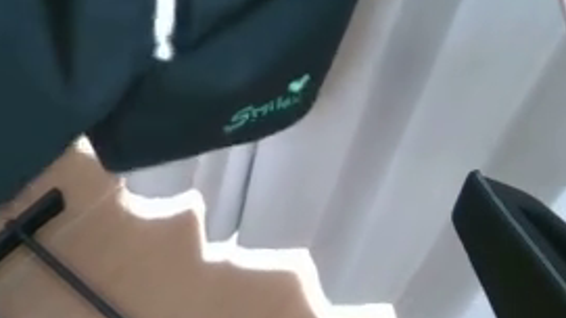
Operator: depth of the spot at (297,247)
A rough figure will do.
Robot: Depth: 1.3 m.
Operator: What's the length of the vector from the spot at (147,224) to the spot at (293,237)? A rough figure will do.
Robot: Straight line: 0.3 m.
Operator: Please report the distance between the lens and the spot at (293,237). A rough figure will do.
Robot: 1.3 m.
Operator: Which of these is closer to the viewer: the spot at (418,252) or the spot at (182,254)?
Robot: The spot at (418,252).
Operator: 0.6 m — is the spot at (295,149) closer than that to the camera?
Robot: No.
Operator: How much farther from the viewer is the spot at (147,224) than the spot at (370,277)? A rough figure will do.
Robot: I'd say 0.2 m.
